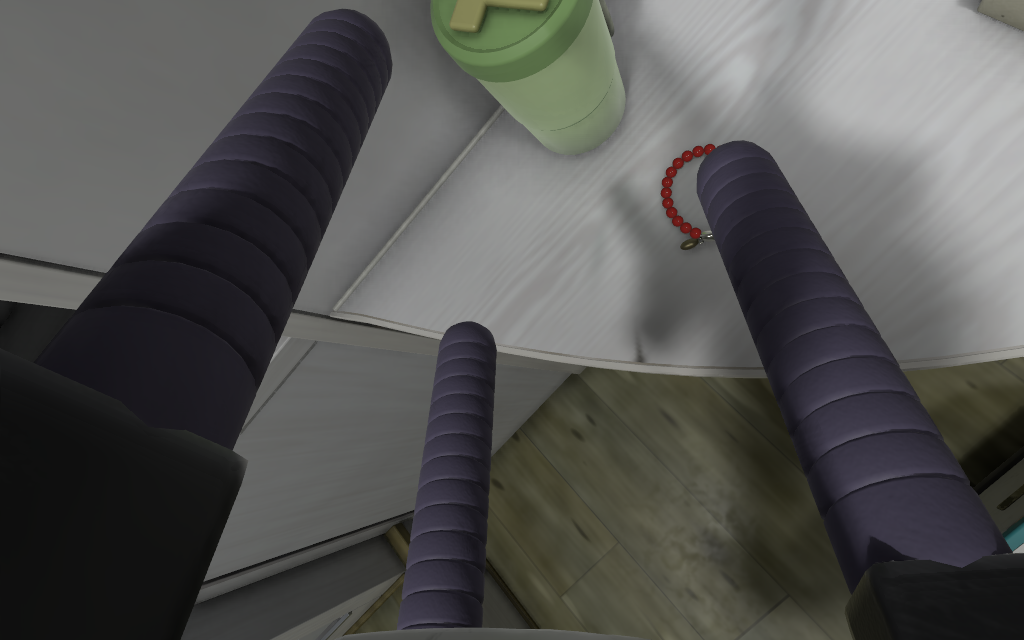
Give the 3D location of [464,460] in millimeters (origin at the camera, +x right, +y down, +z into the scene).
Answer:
(-11, 33, 130)

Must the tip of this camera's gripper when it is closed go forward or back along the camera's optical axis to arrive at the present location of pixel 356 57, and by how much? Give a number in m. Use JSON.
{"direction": "back", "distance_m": 0.046}

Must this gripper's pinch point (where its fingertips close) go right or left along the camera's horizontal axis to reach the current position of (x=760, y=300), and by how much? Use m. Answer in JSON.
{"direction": "right", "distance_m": 0.039}

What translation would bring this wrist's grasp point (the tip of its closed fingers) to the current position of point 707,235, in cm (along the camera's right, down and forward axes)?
(11.2, -1.9, 18.9)

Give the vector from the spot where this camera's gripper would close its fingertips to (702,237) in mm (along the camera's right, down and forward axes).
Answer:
(110, -18, 192)

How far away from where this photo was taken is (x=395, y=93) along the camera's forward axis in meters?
0.33

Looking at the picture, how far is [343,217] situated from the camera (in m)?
0.37

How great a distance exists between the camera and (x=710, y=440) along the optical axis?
3.362ft

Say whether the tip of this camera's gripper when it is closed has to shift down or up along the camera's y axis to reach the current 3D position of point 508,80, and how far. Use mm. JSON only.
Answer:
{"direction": "up", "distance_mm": 85}

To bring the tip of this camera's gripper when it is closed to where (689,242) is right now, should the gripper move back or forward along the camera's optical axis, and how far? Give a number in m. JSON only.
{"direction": "forward", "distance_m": 0.195}

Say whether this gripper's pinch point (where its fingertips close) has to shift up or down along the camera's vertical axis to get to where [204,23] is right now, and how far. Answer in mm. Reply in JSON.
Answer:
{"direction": "up", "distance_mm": 94}

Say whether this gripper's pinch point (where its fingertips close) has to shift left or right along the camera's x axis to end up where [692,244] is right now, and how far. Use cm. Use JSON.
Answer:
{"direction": "right", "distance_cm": 10.5}

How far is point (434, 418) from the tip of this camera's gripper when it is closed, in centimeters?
5.9

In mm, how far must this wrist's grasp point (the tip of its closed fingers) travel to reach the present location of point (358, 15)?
53

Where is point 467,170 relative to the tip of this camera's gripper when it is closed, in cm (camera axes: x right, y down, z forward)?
(-3.4, -7.8, 26.6)

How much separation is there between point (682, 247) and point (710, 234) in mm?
17

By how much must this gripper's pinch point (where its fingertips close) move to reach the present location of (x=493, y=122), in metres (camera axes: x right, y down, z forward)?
(-0.015, -0.111, 0.262)

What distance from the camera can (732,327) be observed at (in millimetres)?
322
